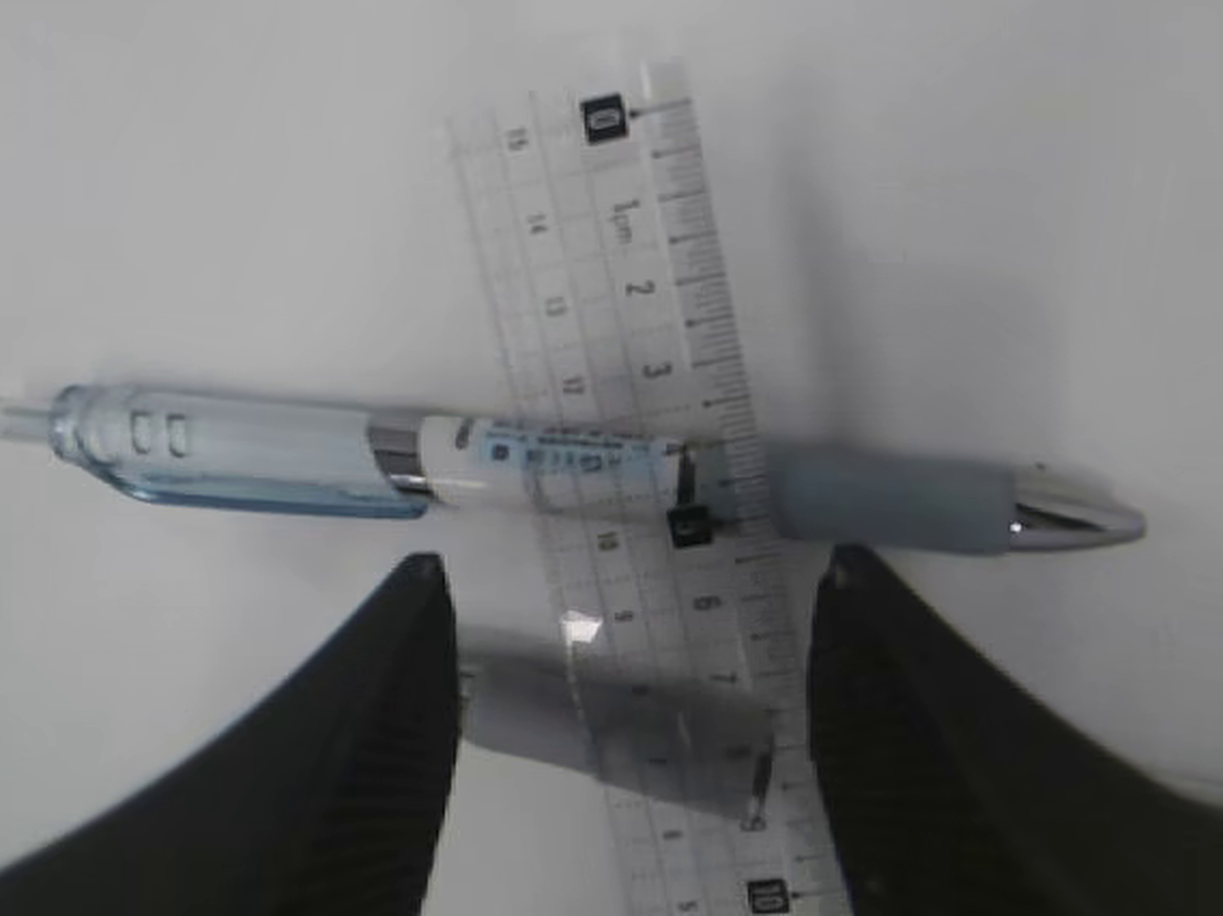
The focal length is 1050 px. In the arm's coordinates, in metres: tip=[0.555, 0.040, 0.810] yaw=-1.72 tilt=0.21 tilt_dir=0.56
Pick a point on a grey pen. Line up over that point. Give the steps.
Grey pen: pixel (890, 497)
Spot straight below the gripper: (638, 532)
Error right in the image ≈ 0.031 m
Error up in the image ≈ 0.007 m
Image right, in the arm's axes = (cos(yaw), sin(yaw)) = (cos(-1.72), sin(-1.72)) = (-0.149, -0.989)
Image up, in the arm's axes = (-sin(yaw), cos(yaw)) = (0.989, -0.149)
Move = error right × image right + error up × image up = 0.031 × (-0.149, -0.989) + 0.007 × (0.989, -0.149) = (0.002, -0.032) m
New position = tip + move = (0.555, 0.040) + (0.002, -0.032) = (0.557, 0.008) m
Length of the move = √(0.002² + (-0.032)²) = 0.032 m
Lined up before the move (within 0.02 m)? 0.032 ≥ 0.02, so no
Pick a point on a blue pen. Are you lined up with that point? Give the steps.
Blue pen: pixel (246, 446)
Spot straight below the gripper: (638, 532)
Error right in the image ≈ -0.051 m
Error up in the image ≈ 0.010 m
Image right, in the arm's axes = (cos(yaw), sin(yaw)) = (cos(-1.72), sin(-1.72)) = (-0.149, -0.989)
Image up, in the arm's axes = (-sin(yaw), cos(yaw)) = (0.989, -0.149)
Move = error right × image right + error up × image up = -0.051 × (-0.149, -0.989) + 0.010 × (0.989, -0.149) = (0.017, 0.049) m
New position = tip + move = (0.555, 0.040) + (0.017, 0.049) = (0.572, 0.089) m
Length of the move = √(0.017² + 0.049²) = 0.052 m
Lined up (within 0.02 m)? 0.052 ≥ 0.02, so no
